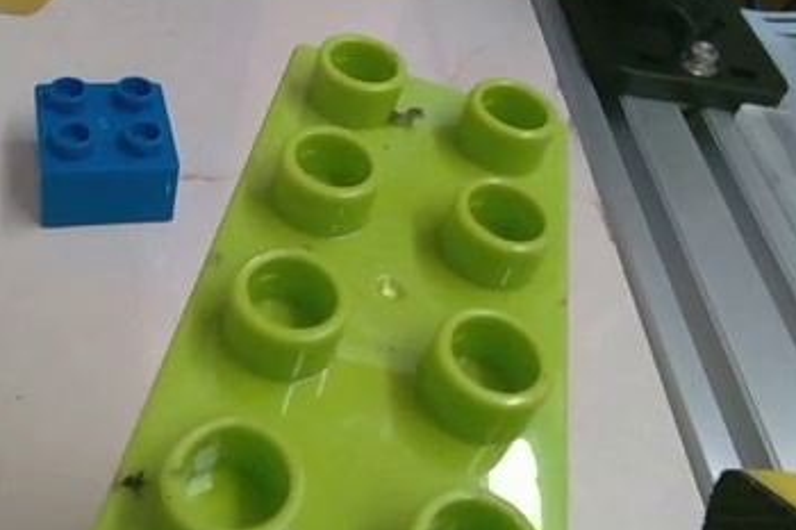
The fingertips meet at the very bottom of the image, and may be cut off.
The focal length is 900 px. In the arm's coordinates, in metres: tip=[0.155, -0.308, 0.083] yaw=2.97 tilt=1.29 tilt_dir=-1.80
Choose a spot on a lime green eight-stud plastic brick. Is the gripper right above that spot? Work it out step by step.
Lime green eight-stud plastic brick: pixel (369, 394)
Going straight down, the gripper lands at: (304, 517)
Error right in the picture ≈ -0.001 m
Error up in the picture ≈ -0.007 m (measured parallel to the ground, though from here the point appears above the landing spot)
Picture right, in the arm's axes = (cos(yaw), sin(yaw)) = (cos(2.97), sin(2.97)) = (-0.985, 0.171)
Picture up, in the arm's axes = (-sin(yaw), cos(yaw)) = (-0.171, -0.985)
Move = error right × picture right + error up × picture up = -0.001 × (-0.985, 0.171) + (-0.007) × (-0.171, -0.985) = (0.002, 0.007) m
New position = tip + move = (0.155, -0.308) + (0.002, 0.007) = (0.157, -0.301) m
Distance to move = √(0.002² + 0.007²) = 0.007 m
Lined up (within 0.02 m)? 0.007 < 0.02, so yes
